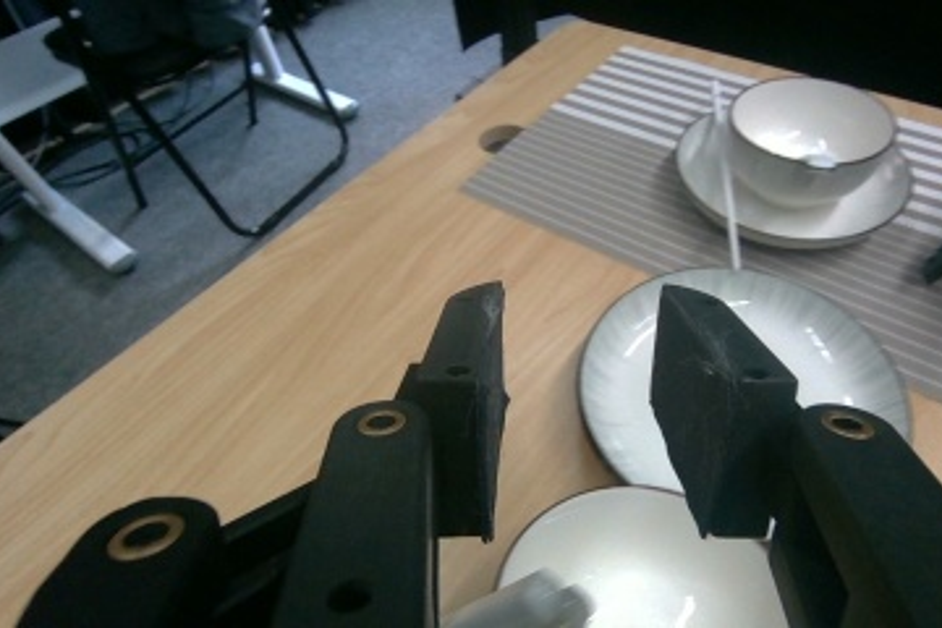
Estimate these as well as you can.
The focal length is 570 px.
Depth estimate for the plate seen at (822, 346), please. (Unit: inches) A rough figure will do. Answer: The depth is 14 in.
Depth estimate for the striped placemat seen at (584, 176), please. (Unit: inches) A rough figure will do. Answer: The depth is 20 in.
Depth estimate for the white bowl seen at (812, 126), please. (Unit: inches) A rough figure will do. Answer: The depth is 18 in.
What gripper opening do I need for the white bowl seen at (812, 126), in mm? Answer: It's about 112 mm across.
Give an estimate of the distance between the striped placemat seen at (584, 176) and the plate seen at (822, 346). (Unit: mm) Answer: Roughly 251 mm.
